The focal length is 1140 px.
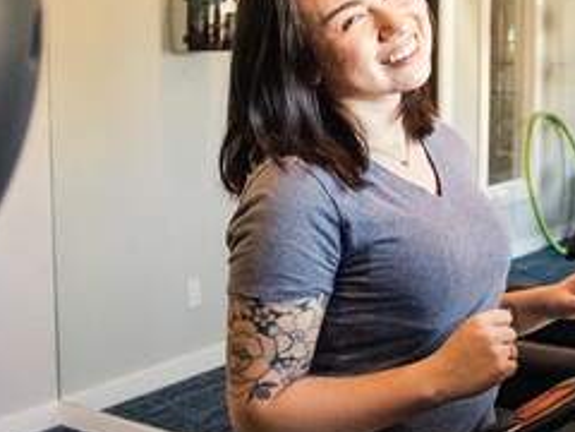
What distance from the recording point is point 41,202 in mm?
4016

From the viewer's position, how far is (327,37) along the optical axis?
56.9 inches

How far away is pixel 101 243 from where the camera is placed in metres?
4.20

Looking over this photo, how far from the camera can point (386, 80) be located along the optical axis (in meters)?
1.46

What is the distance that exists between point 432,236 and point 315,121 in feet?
0.67

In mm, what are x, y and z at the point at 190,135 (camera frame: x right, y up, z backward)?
(-362, 301, -4290)

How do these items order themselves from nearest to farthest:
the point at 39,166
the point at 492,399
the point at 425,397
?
the point at 425,397, the point at 492,399, the point at 39,166

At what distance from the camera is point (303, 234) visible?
4.35 feet

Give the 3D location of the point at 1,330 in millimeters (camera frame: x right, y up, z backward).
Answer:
(-974, -386, -3957)

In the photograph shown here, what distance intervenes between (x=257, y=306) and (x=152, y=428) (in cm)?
284

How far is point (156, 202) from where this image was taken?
169 inches

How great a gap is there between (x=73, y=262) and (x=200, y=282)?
49cm

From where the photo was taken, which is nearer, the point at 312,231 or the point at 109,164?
the point at 312,231

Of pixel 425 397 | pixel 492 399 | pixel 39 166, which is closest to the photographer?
pixel 425 397

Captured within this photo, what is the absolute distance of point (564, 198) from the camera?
3689 millimetres

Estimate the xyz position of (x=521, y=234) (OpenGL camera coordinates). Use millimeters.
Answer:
(753, -58, -3668)

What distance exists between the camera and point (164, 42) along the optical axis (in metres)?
4.19

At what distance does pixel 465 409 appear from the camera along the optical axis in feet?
4.92

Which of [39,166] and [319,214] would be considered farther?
[39,166]

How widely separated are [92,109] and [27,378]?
975mm

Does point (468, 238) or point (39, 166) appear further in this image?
point (39, 166)

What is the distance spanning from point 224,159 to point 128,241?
109 inches

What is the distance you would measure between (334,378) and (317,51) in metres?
0.41
